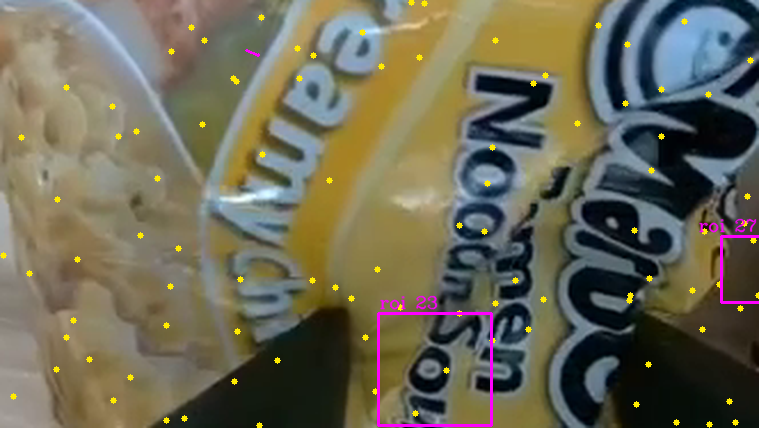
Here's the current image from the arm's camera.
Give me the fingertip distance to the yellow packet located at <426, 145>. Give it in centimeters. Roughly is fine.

About 4 cm.

